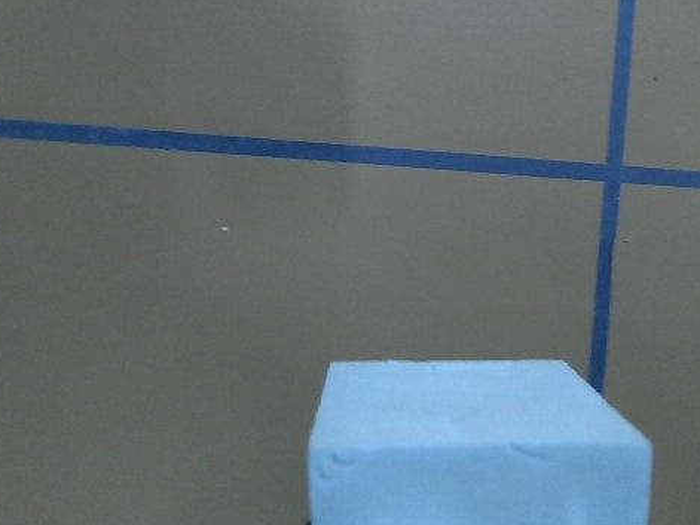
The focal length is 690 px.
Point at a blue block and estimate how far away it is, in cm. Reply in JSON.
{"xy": [430, 449], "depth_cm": 12.5}
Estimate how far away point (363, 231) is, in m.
0.374
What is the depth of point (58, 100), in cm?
35.6
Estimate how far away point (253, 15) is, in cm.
36.9
